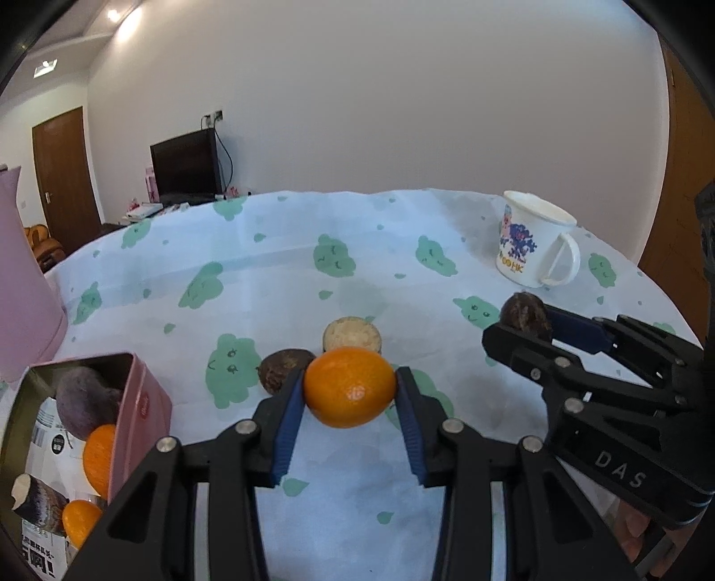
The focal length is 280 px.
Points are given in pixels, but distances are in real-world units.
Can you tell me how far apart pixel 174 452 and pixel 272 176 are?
5.204 ft

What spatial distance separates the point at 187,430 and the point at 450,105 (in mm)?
1300

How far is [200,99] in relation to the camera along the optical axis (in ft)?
3.947

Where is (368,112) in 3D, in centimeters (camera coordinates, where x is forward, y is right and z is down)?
(102.0, 8.4, -88.3)

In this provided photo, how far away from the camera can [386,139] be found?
1.071 meters

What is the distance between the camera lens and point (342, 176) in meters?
1.256

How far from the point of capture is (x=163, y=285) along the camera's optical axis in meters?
0.256

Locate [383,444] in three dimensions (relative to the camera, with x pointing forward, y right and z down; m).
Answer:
(0.143, 0.019, 0.080)

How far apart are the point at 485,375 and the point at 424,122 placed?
3.872 feet

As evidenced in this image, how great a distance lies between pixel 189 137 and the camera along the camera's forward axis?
4.106ft

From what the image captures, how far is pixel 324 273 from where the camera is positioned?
11.07 inches

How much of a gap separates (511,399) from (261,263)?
10.51 inches

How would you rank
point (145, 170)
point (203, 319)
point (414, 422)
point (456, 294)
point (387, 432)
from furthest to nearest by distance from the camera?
point (145, 170)
point (456, 294)
point (203, 319)
point (387, 432)
point (414, 422)

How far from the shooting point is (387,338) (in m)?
0.212

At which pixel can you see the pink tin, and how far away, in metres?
(144,402), 0.118 metres

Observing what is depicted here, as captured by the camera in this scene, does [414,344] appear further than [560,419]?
Yes

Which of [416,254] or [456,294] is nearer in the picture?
[456,294]

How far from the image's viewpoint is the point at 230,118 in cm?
124.2
